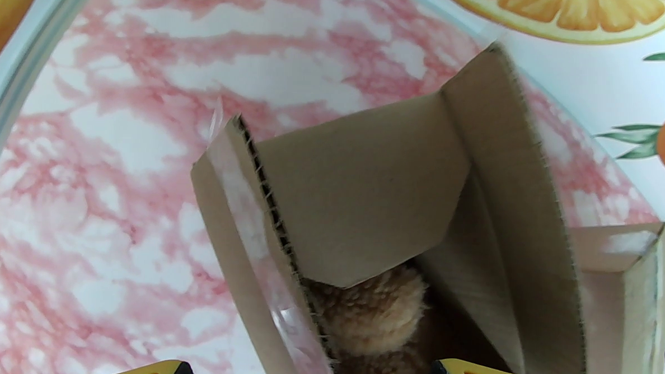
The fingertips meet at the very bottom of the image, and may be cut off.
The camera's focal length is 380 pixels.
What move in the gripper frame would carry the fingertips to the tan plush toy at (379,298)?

3.9 centimeters right, then 3.2 centimeters down, then 6.0 centimeters forward

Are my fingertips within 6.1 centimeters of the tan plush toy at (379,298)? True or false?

False

